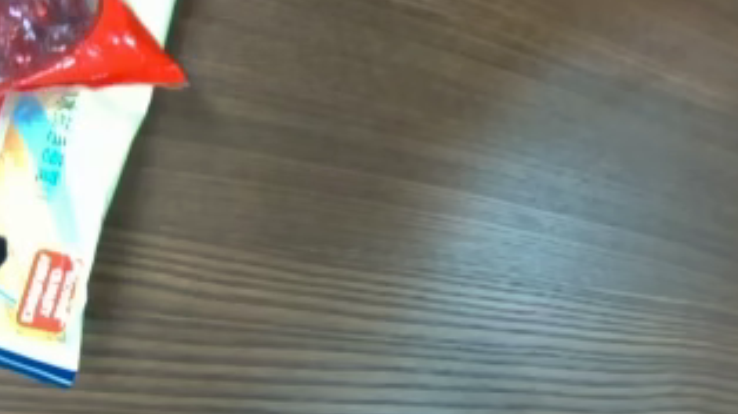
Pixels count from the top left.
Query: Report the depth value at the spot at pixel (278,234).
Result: 34.6 centimeters.
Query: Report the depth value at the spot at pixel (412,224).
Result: 37.6 centimeters.
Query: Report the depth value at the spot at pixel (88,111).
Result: 27.6 centimeters.
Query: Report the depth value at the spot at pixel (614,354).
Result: 44.4 centimeters.
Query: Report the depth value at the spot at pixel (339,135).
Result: 35.5 centimeters.
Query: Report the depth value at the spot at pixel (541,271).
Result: 41.4 centimeters.
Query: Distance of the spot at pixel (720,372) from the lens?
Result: 48.7 centimeters.
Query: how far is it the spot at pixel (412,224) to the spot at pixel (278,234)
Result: 6.9 centimeters.
